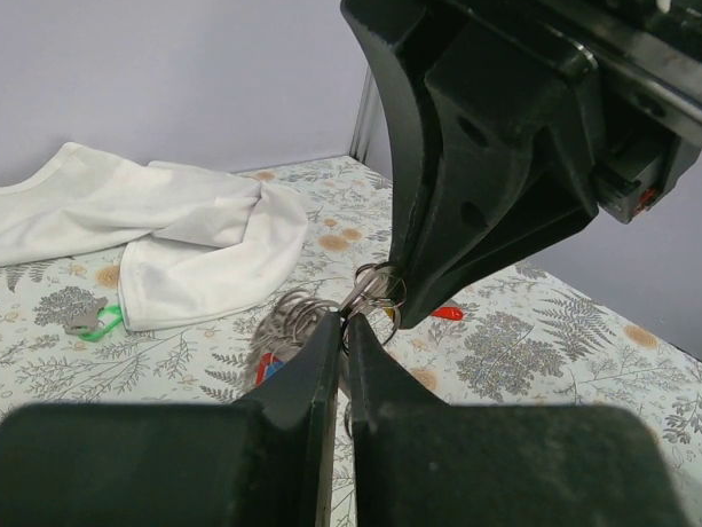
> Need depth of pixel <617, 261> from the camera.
About 25.1 inches.
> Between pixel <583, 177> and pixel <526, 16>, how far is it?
About 2.0 inches.
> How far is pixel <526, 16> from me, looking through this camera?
About 2.7 inches.
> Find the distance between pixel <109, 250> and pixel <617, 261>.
About 26.4 inches.
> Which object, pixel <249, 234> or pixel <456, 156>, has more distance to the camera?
Pixel <249, 234>.
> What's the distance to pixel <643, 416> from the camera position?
About 17.3 inches.
